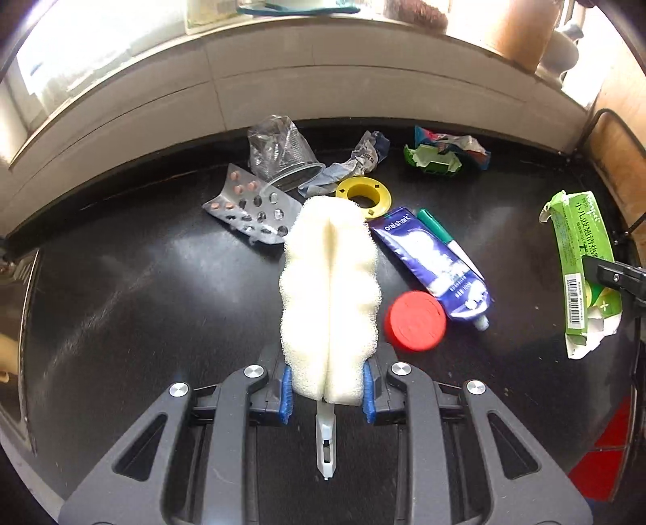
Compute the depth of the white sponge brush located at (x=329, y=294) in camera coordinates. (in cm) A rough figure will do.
Roughly 9 centimeters.
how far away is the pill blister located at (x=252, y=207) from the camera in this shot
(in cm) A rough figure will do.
Roughly 25 centimeters.
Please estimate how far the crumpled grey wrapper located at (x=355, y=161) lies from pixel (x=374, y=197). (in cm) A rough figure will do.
Roughly 4 centimeters.
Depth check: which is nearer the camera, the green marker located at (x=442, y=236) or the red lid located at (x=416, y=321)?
The red lid.
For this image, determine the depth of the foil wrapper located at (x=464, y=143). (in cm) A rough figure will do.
Roughly 26 centimeters.
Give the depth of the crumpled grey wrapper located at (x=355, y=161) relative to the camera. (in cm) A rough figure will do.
Roughly 25 centimeters.
